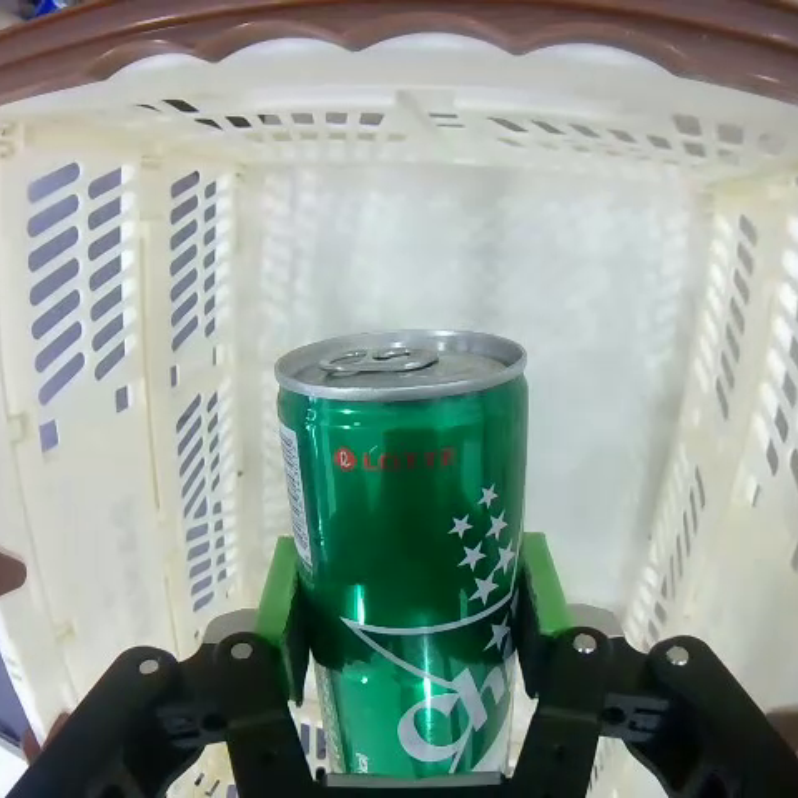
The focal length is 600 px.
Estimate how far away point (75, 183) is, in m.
0.17
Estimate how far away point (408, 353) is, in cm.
12.9
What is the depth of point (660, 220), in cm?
25.1
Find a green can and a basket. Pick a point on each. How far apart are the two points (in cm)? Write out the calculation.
Green can: pixel (404, 424), depth ≈ 10.4 cm
Basket: pixel (153, 195), depth ≈ 22.1 cm
Difference in the image plane ≈ 13.0 cm
Depth difference = 22.1 - 10.4 = 11.7 cm
Total distance = √(difference in the image plane² + depth difference²) = √(13.0² + 11.7²) = 17.5 cm
